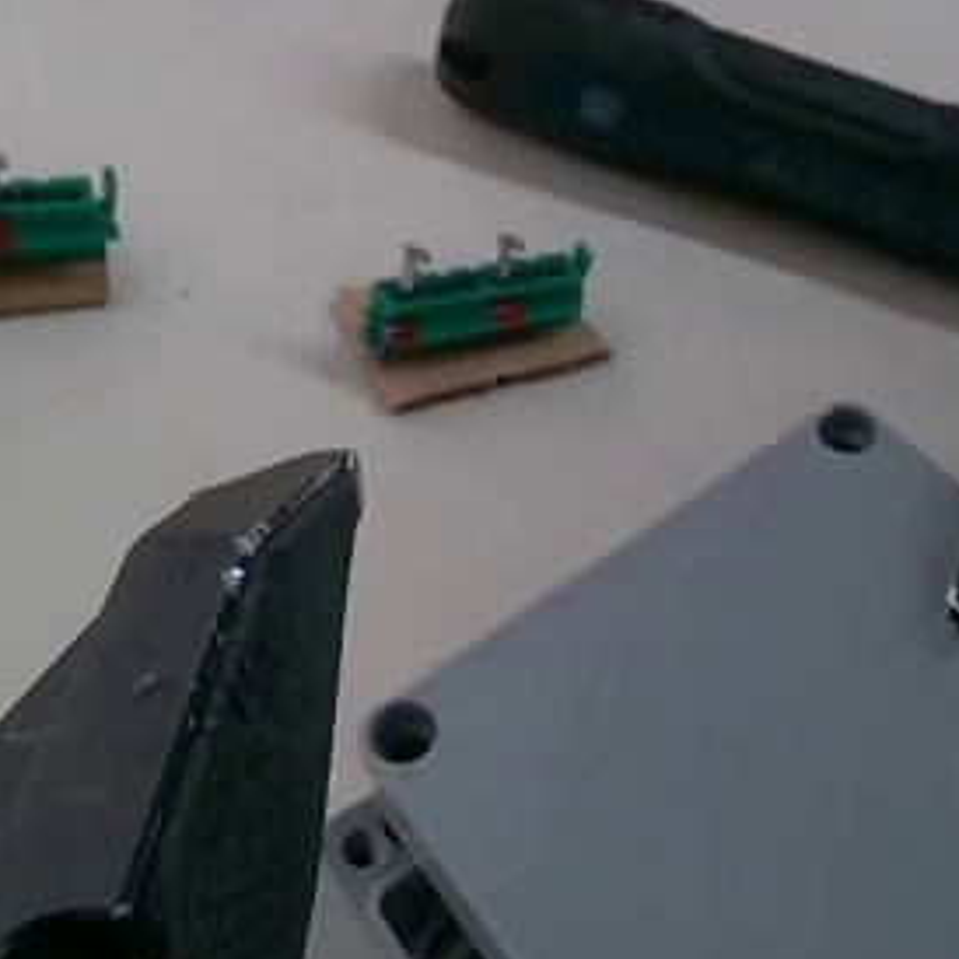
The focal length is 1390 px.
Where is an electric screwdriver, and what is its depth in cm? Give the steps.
Pixel: (782, 131)
Endpoints: (756, 204), (804, 58)
Span in pixels = √((804 - 756)² + (204 - 58)²) = 154 px
Actual span ≈ 3.5 cm
Distance = focal length × actual span / span in pixels = 1390 × 3.5 / 154 = 31.6 cm
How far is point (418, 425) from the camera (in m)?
0.260
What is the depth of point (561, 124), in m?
0.312
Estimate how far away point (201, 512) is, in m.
0.082
